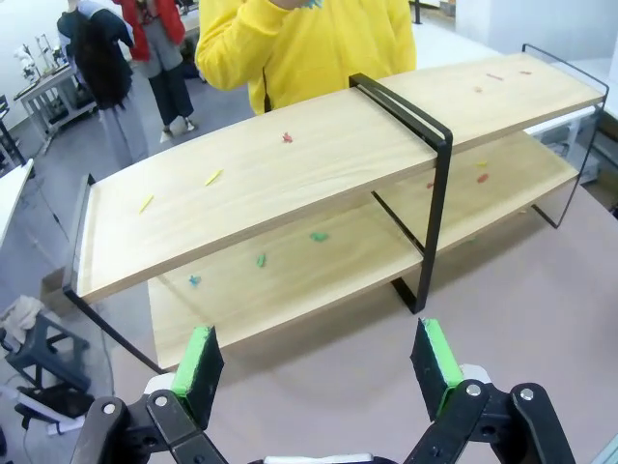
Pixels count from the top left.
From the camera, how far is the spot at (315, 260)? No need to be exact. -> 507mm
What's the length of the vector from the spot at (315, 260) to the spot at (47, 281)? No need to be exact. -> 2003mm
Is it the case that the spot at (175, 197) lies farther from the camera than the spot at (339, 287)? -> no
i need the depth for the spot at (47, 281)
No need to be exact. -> 1696mm
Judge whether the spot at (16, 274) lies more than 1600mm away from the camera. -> yes
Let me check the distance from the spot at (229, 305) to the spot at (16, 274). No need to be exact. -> 2740mm
